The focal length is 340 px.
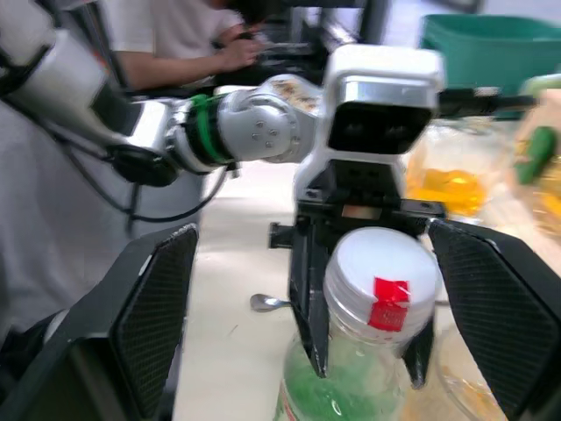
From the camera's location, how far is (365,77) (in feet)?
0.437

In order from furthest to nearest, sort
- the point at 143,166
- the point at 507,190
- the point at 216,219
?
the point at 507,190
the point at 216,219
the point at 143,166

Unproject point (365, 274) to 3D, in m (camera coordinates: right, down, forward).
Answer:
(0.025, 0.020, 0.102)

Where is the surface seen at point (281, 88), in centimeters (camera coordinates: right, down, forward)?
(0.1, -9.5, 27.4)

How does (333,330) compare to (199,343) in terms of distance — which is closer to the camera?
(333,330)

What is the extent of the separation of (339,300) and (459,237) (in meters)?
0.039

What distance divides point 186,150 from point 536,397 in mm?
288

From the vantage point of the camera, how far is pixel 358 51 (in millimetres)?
138

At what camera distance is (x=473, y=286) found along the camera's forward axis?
0.264 ft

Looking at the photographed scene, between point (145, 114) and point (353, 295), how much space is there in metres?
0.278

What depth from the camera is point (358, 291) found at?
3.87 inches

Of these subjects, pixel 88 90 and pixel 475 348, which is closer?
pixel 475 348

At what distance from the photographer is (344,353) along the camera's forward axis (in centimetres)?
12.2

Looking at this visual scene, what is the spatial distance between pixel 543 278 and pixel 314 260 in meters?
0.091

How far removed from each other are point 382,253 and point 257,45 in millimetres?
944

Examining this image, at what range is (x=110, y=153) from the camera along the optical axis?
30.4 cm

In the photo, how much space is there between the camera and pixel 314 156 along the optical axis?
0.585 ft

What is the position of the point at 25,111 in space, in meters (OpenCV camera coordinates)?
(-0.189, -0.071, 0.253)

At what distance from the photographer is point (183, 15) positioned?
0.918 metres

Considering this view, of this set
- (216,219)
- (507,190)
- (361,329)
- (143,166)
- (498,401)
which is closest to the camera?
(498,401)

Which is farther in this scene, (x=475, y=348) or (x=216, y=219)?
(x=216, y=219)

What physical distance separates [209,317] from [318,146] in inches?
7.87

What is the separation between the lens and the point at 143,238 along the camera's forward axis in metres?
0.079
